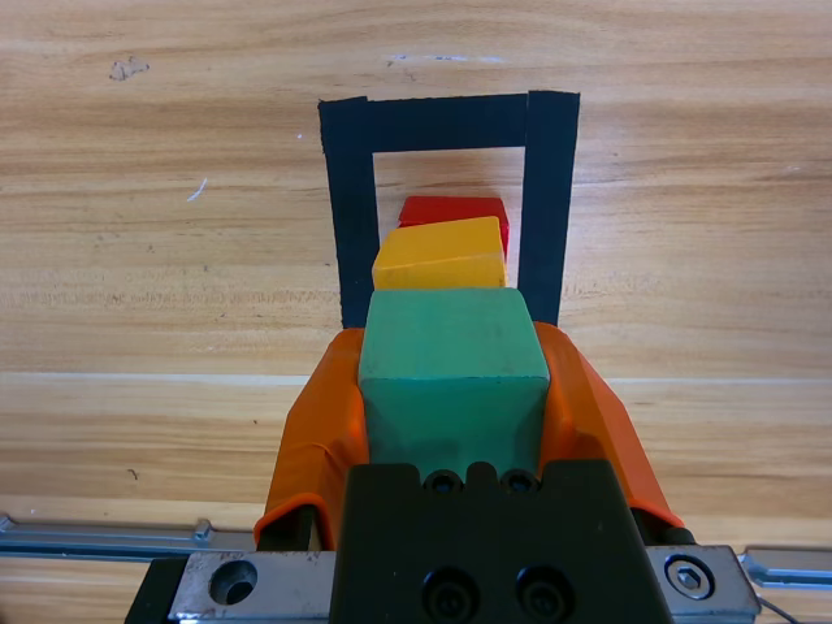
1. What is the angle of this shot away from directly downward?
Approximately 26 degrees.
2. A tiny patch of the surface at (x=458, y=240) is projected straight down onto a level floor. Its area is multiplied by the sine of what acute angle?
Approximately 3 degrees.
